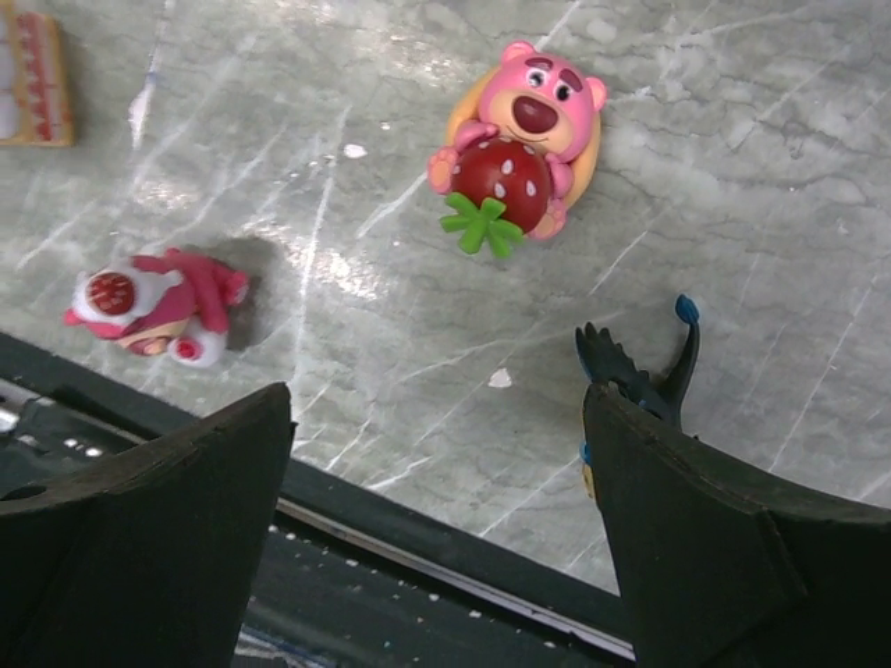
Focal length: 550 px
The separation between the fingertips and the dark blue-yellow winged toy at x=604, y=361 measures 7 centimeters.
